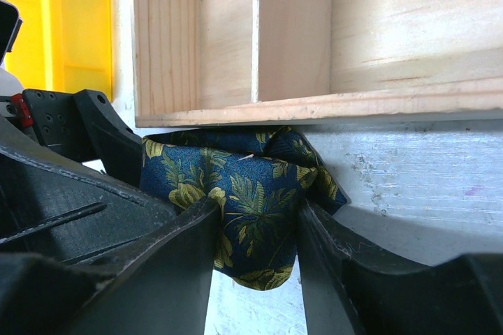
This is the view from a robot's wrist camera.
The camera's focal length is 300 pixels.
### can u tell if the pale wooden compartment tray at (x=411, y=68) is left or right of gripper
right

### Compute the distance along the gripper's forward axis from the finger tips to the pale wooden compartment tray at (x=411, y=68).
around 0.021 meters

